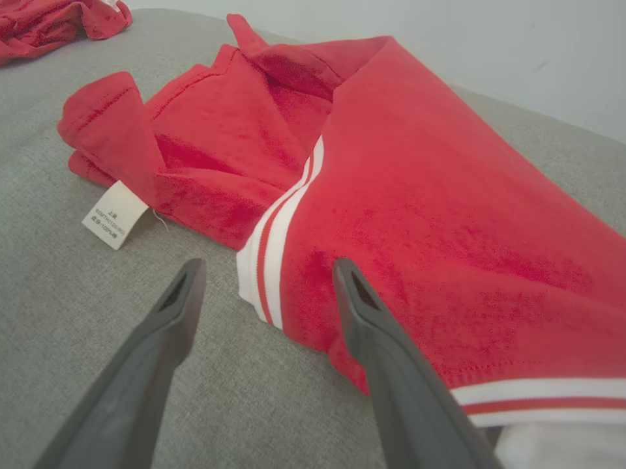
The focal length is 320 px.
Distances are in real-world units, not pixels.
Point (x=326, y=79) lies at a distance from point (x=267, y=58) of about 5.3 cm.
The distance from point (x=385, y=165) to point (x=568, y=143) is 21.4 cm.
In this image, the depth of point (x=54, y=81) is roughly 27.5 cm.
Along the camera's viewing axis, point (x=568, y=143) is 27.4 cm out.
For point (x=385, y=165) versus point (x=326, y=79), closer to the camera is point (x=385, y=165).
